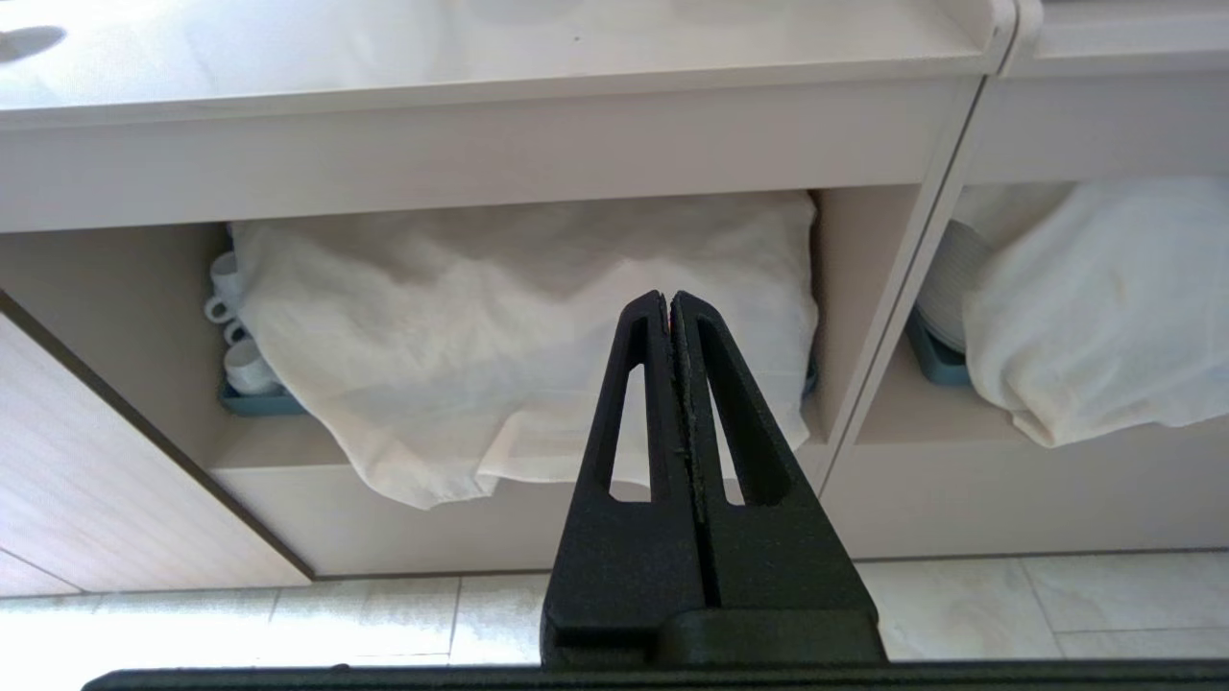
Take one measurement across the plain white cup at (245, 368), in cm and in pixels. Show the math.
True size ≈ 7.3 cm
Edges: (231, 346), (262, 394)
Apparent size = sqrt((262 - 231)^2 + (394 - 346)^2) = 57 px
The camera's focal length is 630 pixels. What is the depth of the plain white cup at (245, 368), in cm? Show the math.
Distance = focal length * true size / apparent size = 630 * 7.3 / 57 = 80.7 cm
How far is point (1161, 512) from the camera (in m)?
0.94
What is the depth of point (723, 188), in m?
0.48
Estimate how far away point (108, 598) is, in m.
1.09
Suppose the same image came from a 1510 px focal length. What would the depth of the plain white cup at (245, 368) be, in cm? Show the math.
Distance = focal length * true size / apparent size = 1510 * 7.3 / 57 = 193.4 cm
